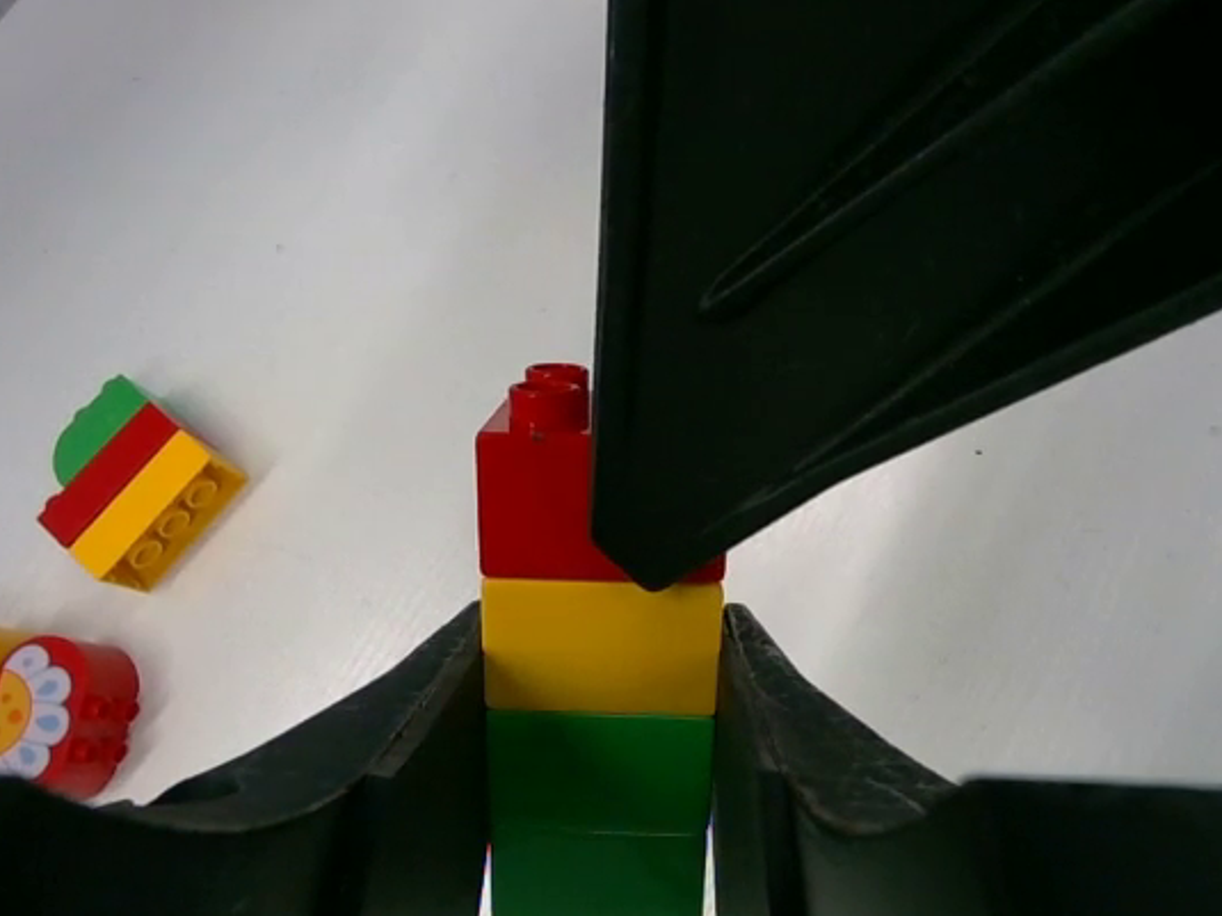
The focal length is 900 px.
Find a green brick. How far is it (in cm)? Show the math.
Pixel: (558, 885)
Edges: (493, 878), (703, 886)
Size in pixels = √((703 − 493)² + (886 − 878)²) = 210 px
True size ≈ 3.1 cm
Depth = focal length × true size / size in pixels = 900 × 3.1 / 210 = 13.3 cm
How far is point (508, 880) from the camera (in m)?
0.131
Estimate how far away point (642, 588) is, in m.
0.111
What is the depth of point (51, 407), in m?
0.395
